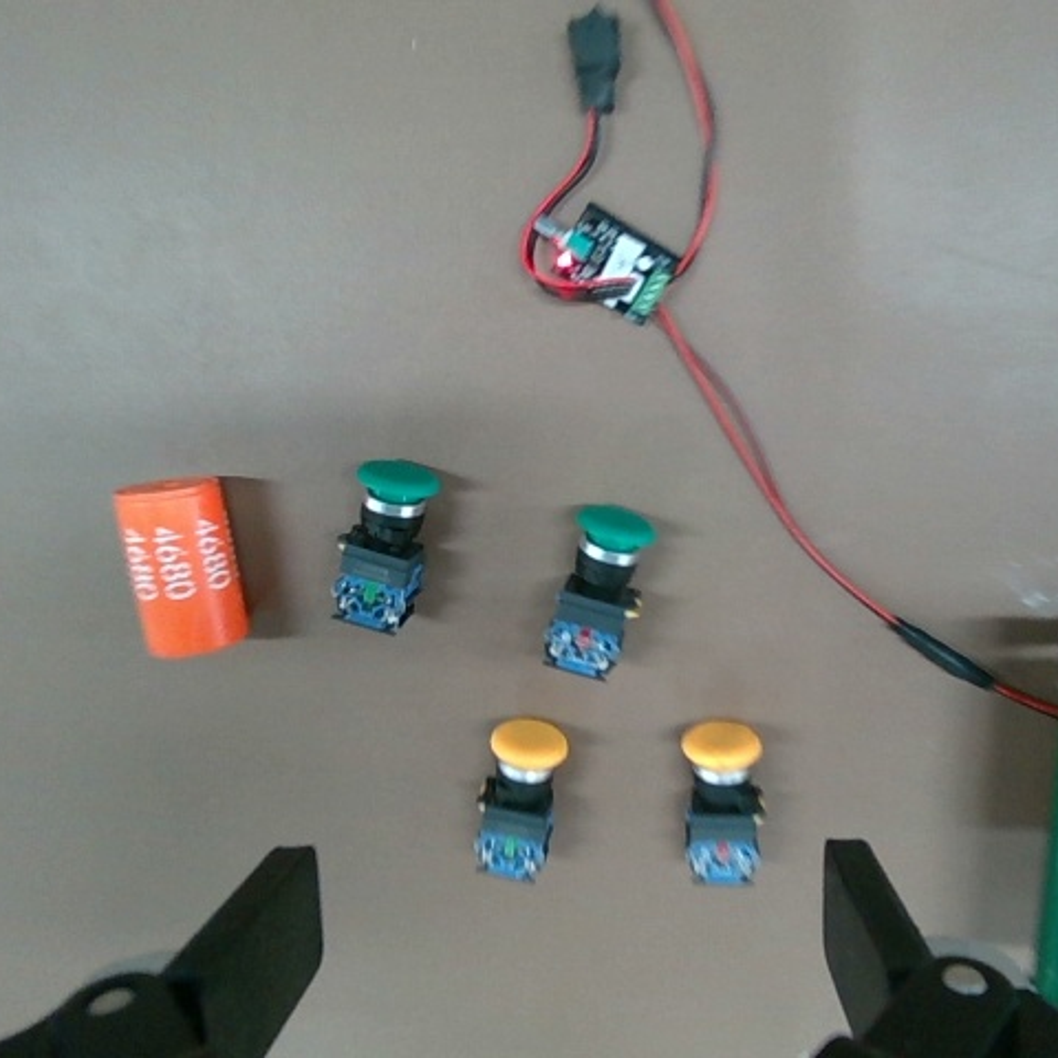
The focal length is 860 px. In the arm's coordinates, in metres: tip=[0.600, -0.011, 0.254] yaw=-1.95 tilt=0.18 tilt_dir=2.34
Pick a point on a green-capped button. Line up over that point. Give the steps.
Green-capped button: pixel (620, 530)
Going straight down, the gripper lands at: (646, 543)
Offset right in the picture: about -0.012 m
Offset up in the picture: about 0.006 m
Picture right, in the arm's axes = (cos(yaw), sin(yaw)) = (cos(-1.95), sin(-1.95)) = (-0.370, -0.929)
Picture up, in the arm's axes = (-sin(yaw), cos(yaw)) = (0.929, -0.370)
Move = offset right * picture right + offset up * picture up = -0.012 * (-0.370, -0.929) + 0.006 * (0.929, -0.370) = (0.010, 0.009) m
Target = tip + move = (0.600, -0.011) + (0.010, 0.009) = (0.610, -0.002) m
Distance to move = sqrt(0.010^2 + 0.009^2) = 0.013 m
Lined up before the move (within 0.02 m)? 0.013 < 0.02, so yes
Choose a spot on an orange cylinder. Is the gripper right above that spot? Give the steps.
Orange cylinder: pixel (179, 556)
Going straight down, the gripper lands at: (646, 543)
Offset right in the picture: about -0.218 m
Offset up in the picture: about -0.002 m
Picture right, in the arm's axes = (cos(yaw), sin(yaw)) = (cos(-1.95), sin(-1.95)) = (-0.370, -0.929)
Picture up, in the arm's axes = (-sin(yaw), cos(yaw)) = (0.929, -0.370)
Move = offset right * picture right + offset up * picture up = -0.218 * (-0.370, -0.929) + (-0.002) * (0.929, -0.370) = (0.079, 0.203) m
Target = tip + move = (0.600, -0.011) + (0.079, 0.203) = (0.679, 0.192) m
Distance to move = sqrt(0.079^2 + 0.203^2) = 0.218 m
Lined up (within 0.02 m)? 0.218 >= 0.02, so no
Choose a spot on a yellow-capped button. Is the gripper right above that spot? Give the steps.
Yellow-capped button: pixel (724, 748)
Going straight down, the gripper lands at: (646, 543)
Offset right in the picture: about 0.036 m
Offset up in the picture: about -0.105 m
Picture right, in the arm's axes = (cos(yaw), sin(yaw)) = (cos(-1.95), sin(-1.95)) = (-0.370, -0.929)
Picture up, in the arm's axes = (-sin(yaw), cos(yaw)) = (0.929, -0.370)
Move = offset right * picture right + offset up * picture up = 0.036 * (-0.370, -0.929) + (-0.105) * (0.929, -0.370) = (-0.111, 0.005) m
Target = tip + move = (0.600, -0.011) + (-0.111, 0.005) = (0.489, -0.006) m
Distance to move = sqrt((-0.111)^2 + 0.005^2) = 0.111 m
Lined up (within 0.02 m)? 0.111 >= 0.02, so no
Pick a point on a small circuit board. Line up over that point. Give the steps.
Small circuit board: pixel (602, 247)
Going straight down, the gripper lands at: (646, 543)
Offset right in the picture: about -0.018 m
Offset up in the picture: about 0.133 m
Picture right, in the arm's axes = (cos(yaw), sin(yaw)) = (cos(-1.95), sin(-1.95)) = (-0.370, -0.929)
Picture up, in the arm's axes = (-sin(yaw), cos(yaw)) = (0.929, -0.370)
Move = offset right * picture right + offset up * picture up = -0.018 * (-0.370, -0.929) + 0.133 * (0.929, -0.370) = (0.130, -0.032) m
Target = tip + move = (0.600, -0.011) + (0.130, -0.032) = (0.730, -0.043) m
Distance to move = sqrt(0.130^2 + (-0.032)^2) = 0.134 m
Lined up before the move (within 0.02 m)? 0.134 >= 0.02, so no
